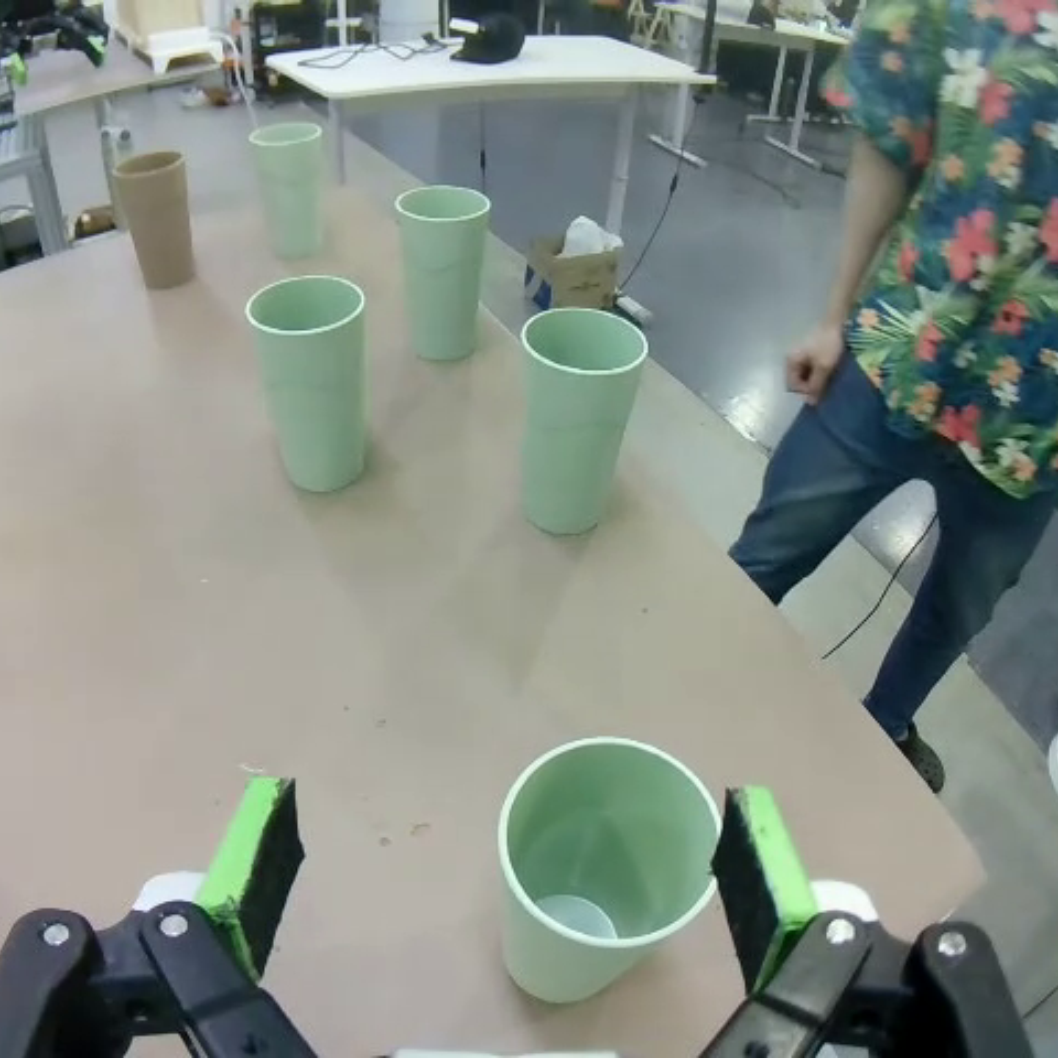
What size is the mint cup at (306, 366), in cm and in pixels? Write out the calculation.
Real size ≈ 17.6 cm
Edge pixels: (306, 276), (306, 490)
Size in the image = 490 - 276 = 214 px
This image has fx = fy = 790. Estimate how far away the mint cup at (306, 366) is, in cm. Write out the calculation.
Distance from the camera = focal length × real size / size in the image = 790 × 17.6 / 214 = 65.0 cm
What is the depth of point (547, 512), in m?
0.612
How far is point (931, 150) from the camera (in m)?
0.662
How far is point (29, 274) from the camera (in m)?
0.964
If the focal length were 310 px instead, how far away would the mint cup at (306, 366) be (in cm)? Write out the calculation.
Distance from the camera = focal length × real size / size in the image = 310 × 17.6 / 214 = 25.5 cm
